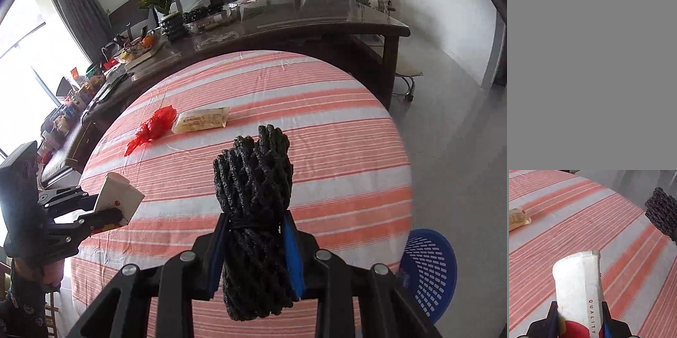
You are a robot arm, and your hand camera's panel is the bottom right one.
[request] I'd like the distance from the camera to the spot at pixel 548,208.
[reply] About 12.2 in.
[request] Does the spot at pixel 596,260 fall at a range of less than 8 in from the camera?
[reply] Yes.
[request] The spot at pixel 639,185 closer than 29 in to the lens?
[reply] No.
